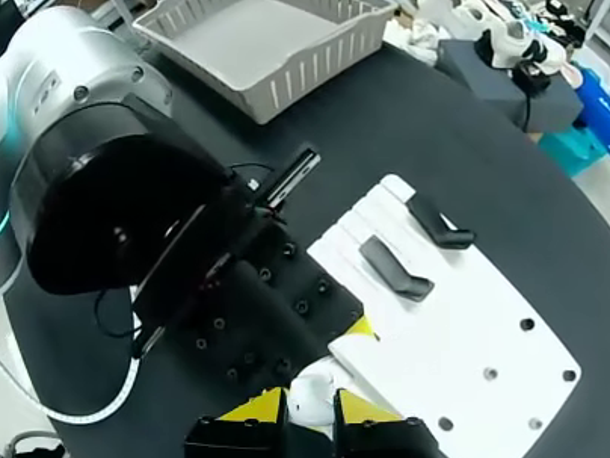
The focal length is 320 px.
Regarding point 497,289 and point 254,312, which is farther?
point 497,289

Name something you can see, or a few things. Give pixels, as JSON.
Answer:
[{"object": "case", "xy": [313, 398]}]

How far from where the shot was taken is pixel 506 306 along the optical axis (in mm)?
250

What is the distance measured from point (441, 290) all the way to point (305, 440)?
0.18m

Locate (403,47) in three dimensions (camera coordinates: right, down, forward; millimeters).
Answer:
(231, -446, 655)

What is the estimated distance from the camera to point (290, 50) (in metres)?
0.41

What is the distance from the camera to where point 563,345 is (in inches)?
9.11

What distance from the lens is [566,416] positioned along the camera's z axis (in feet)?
0.67

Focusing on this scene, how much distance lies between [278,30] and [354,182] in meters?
0.31

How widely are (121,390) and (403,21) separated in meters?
1.02

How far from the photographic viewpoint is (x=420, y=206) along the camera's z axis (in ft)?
0.88

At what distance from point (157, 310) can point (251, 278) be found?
47 mm

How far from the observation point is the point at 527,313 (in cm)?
24.4

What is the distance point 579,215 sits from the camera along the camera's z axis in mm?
277

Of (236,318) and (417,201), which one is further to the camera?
(417,201)

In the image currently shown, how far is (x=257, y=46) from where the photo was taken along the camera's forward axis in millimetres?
427

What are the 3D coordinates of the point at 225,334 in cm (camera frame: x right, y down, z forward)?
(-3.5, 4.5, 13.0)

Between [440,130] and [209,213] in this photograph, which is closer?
[209,213]
